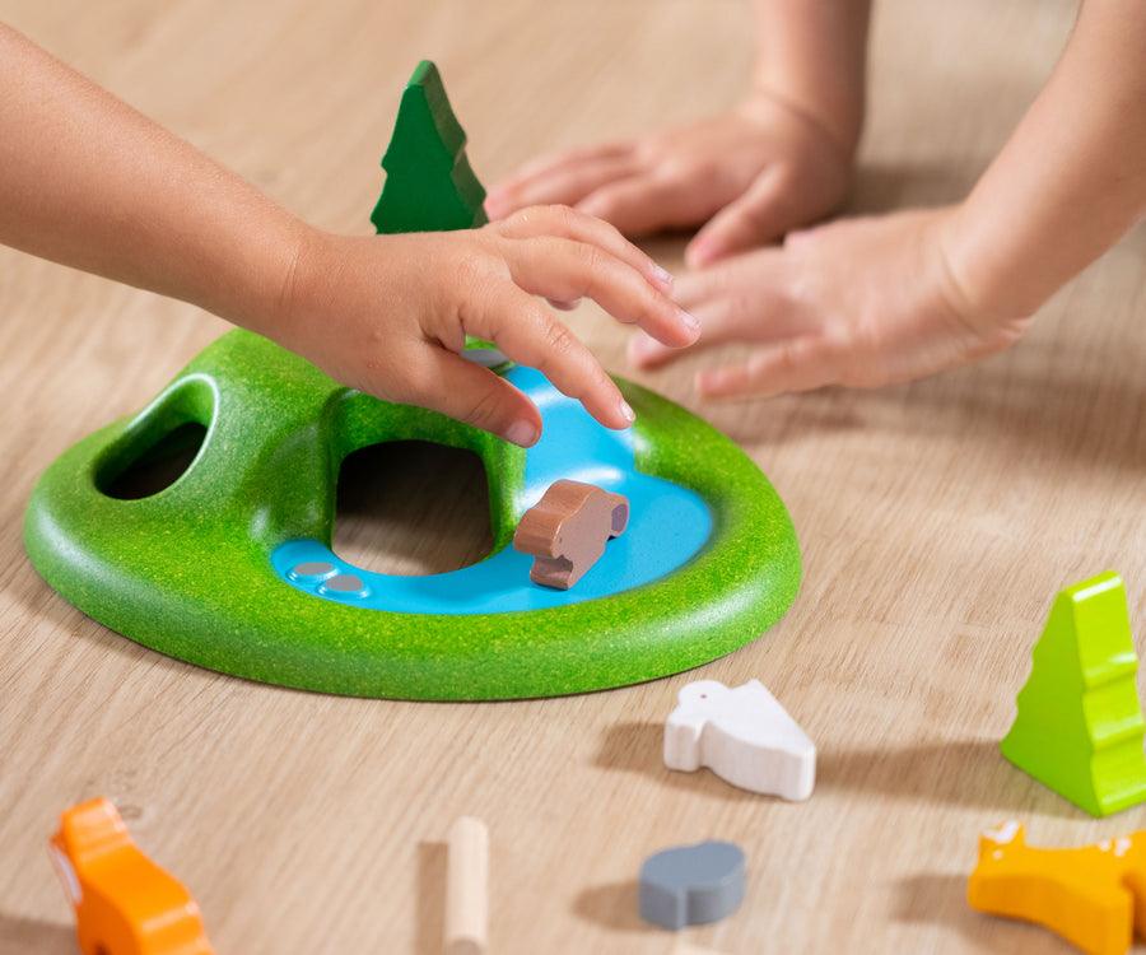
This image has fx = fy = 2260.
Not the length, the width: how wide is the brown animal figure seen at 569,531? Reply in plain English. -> The real width of the brown animal figure seen at 569,531 is roughly 3.6 centimetres.
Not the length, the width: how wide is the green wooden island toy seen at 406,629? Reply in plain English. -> The real width of the green wooden island toy seen at 406,629 is roughly 24.7 centimetres.
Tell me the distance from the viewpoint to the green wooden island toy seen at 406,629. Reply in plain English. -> The estimated depth of the green wooden island toy seen at 406,629 from the camera is 69.2 centimetres.
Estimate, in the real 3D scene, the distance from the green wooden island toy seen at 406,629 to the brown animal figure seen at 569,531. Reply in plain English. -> The direct distance between the green wooden island toy seen at 406,629 and the brown animal figure seen at 569,531 works out to 6.1 centimetres.
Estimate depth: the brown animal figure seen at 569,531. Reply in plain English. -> Looking through the camera, the brown animal figure seen at 569,531 is about 71.1 centimetres away.
